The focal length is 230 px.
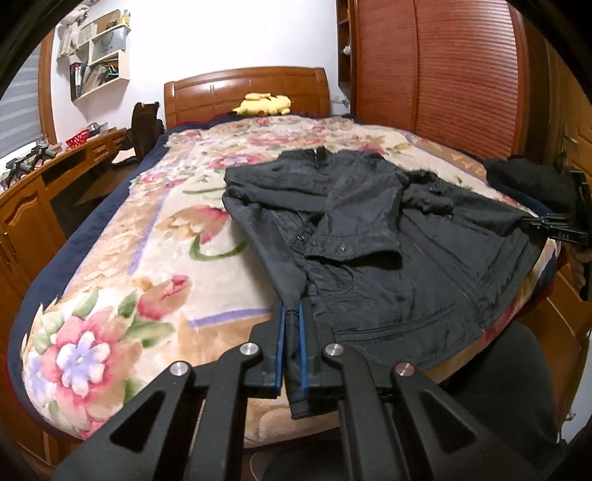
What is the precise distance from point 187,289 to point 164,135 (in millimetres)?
1601

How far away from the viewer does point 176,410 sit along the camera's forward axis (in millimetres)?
44

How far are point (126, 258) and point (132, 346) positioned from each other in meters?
0.205

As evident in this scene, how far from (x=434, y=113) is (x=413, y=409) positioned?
54.05 inches

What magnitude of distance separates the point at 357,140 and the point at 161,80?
1.745 m

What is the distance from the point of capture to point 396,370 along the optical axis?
2.46 inches

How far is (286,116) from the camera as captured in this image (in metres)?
1.535

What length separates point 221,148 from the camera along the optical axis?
0.931 m

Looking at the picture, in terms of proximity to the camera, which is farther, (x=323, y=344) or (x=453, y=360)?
(x=453, y=360)

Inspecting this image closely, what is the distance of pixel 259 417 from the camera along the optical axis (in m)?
0.144

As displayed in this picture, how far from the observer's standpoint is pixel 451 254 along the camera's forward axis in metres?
0.262

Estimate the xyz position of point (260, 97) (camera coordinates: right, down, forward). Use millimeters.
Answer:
(-267, -1169, 1503)

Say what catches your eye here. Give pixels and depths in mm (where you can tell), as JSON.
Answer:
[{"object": "wooden headboard", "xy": [244, 89], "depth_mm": 1546}, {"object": "floral bedspread", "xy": [155, 259], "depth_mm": 320}, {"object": "slatted wardrobe", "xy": [437, 70]}, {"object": "black jacket", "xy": [370, 237], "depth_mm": 266}, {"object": "yellow plush toy", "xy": [265, 104], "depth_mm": 1492}]

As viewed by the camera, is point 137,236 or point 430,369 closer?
point 430,369

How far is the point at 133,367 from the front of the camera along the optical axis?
165 mm

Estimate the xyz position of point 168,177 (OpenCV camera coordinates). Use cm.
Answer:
(-43.4, -23.8, 67.5)

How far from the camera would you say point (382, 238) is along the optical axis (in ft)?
0.839

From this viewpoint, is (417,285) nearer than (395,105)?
Yes
